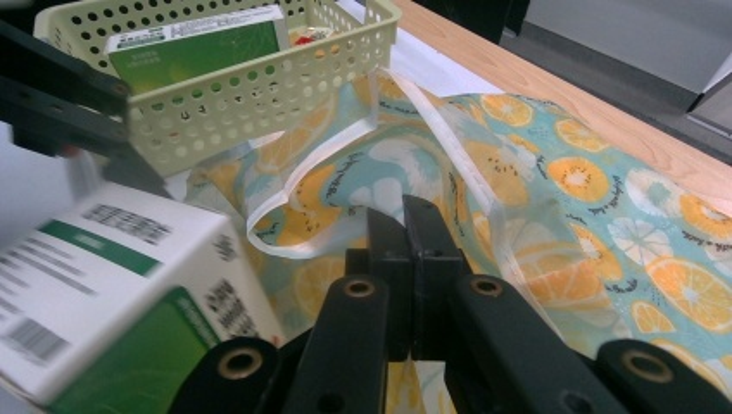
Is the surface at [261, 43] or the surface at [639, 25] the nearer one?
The surface at [261, 43].
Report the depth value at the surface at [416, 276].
0.08 m.
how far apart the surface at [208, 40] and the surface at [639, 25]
1.63 m.
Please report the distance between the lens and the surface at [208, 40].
0.30 m.
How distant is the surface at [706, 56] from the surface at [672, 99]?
0.16 m.
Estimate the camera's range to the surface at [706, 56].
1.24 m.
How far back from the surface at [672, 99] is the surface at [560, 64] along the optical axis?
0.25 m.
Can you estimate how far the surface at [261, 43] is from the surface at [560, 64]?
1.67 m.
